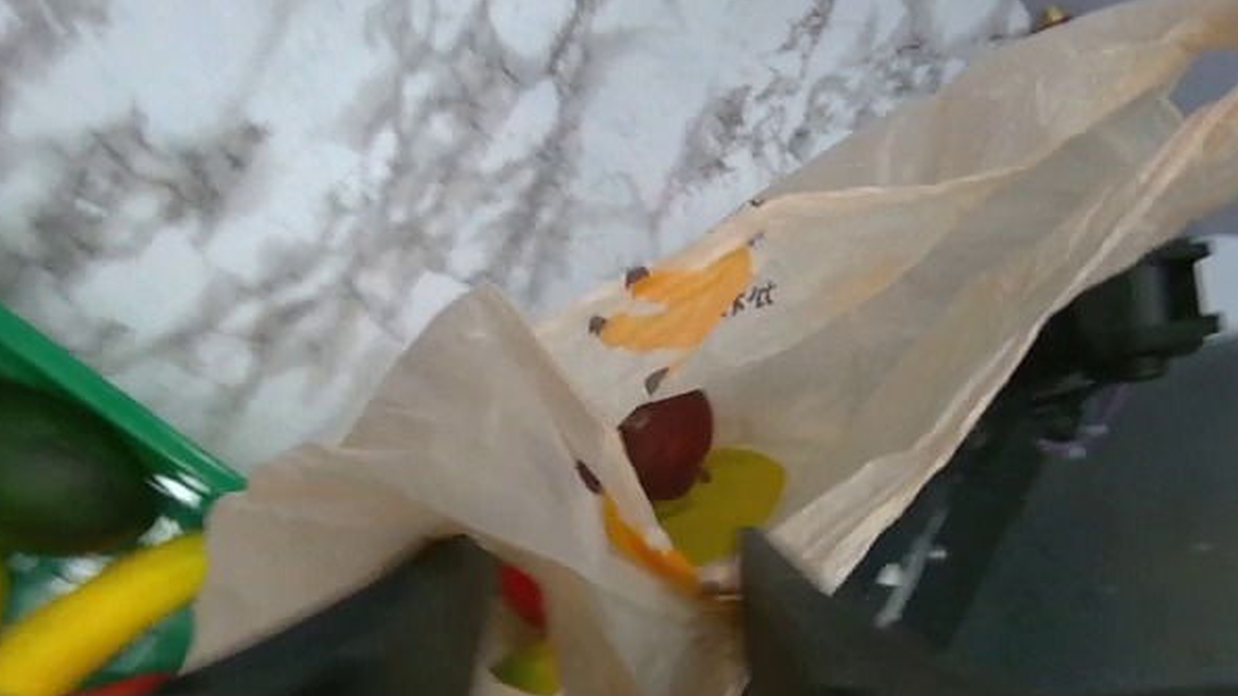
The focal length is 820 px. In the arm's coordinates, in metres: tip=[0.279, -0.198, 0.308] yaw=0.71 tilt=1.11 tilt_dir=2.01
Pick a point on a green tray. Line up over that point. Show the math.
Green tray: at (7, 349)
Going straight down, the gripper lands at: (606, 546)
Error right in the image: about -0.145 m
Error up in the image: about 0.086 m
Image right, in the arm's axes = (cos(yaw), sin(yaw)) = (cos(0.71), sin(0.71)) = (0.758, 0.652)
Image up, in the arm's axes = (-sin(yaw), cos(yaw)) = (-0.652, 0.758)
Move = error right * image right + error up * image up = -0.145 * (0.758, 0.652) + 0.086 * (-0.652, 0.758) = (-0.166, -0.029) m
New position = tip + move = (0.279, -0.198) + (-0.166, -0.029) = (0.113, -0.227) m
Distance to move = sqrt((-0.166)^2 + (-0.029)^2) = 0.169 m
Lined up already (within 0.02 m)? 0.169 >= 0.02, so no
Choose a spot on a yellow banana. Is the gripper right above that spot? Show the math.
Yellow banana: at (48, 651)
Going straight down, the gripper lands at: (606, 546)
Error right in the image: about -0.119 m
Error up in the image: about -0.033 m
Image right, in the arm's axes = (cos(yaw), sin(yaw)) = (cos(0.71), sin(0.71)) = (0.758, 0.652)
Image up, in the arm's axes = (-sin(yaw), cos(yaw)) = (-0.652, 0.758)
Move = error right * image right + error up * image up = -0.119 * (0.758, 0.652) + (-0.033) * (-0.652, 0.758) = (-0.069, -0.103) m
New position = tip + move = (0.279, -0.198) + (-0.069, -0.103) = (0.210, -0.301) m
Distance to move = sqrt((-0.069)^2 + (-0.103)^2) = 0.124 m
Lined up (within 0.02 m)? 0.124 >= 0.02, so no
